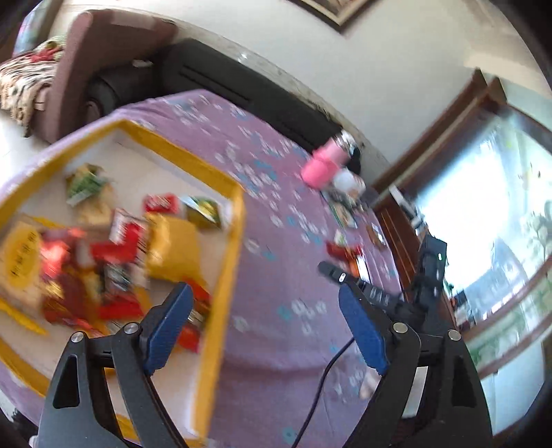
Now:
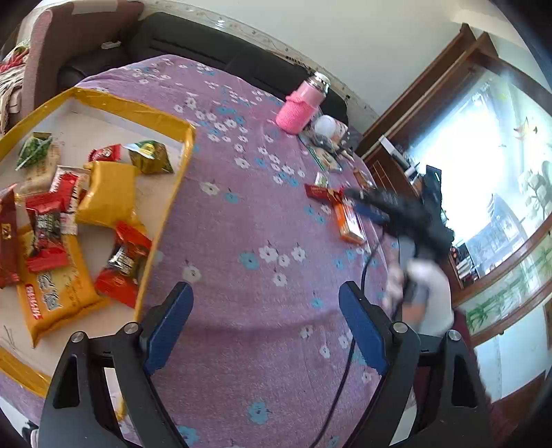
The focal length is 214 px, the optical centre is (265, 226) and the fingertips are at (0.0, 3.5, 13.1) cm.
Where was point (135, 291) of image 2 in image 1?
[198, 338]
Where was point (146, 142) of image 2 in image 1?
[203, 199]
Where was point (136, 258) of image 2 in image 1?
[202, 312]
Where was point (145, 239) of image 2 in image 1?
[207, 294]
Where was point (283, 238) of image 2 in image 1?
[309, 292]
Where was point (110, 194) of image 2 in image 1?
[180, 253]
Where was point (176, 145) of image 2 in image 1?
[223, 201]
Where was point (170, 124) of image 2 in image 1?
[222, 181]
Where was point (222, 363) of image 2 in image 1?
[265, 397]
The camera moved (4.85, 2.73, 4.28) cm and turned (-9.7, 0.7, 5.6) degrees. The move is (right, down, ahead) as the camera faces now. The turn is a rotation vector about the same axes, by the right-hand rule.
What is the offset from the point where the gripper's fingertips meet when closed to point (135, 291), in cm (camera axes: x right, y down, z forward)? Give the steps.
Same point in image 1: (198, 338)
Lens distortion: too large to triangulate
Depth ≈ 13.6 cm
Right of the camera ≈ -10.0 cm
Down from the camera ≈ 5.0 cm
From the fingertips = (right, down, depth) − fingertips = (-10.0, 5.0, 13.6) − (0.0, 3.5, 13.1) = (-10.0, 1.5, 0.5) cm
Between the fingers? no
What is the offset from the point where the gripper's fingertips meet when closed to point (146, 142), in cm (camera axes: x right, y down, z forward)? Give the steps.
Same point in image 1: (203, 199)
Lens distortion: too large to triangulate
Depth ≈ 19.1 cm
Right of the camera ≈ -12.9 cm
Down from the camera ≈ -9.1 cm
From the fingertips = (right, down, depth) − fingertips = (-12.9, -9.1, 19.1) − (0.0, 3.5, 13.1) = (-12.9, -12.6, 6.0) cm
Between the fingers? no
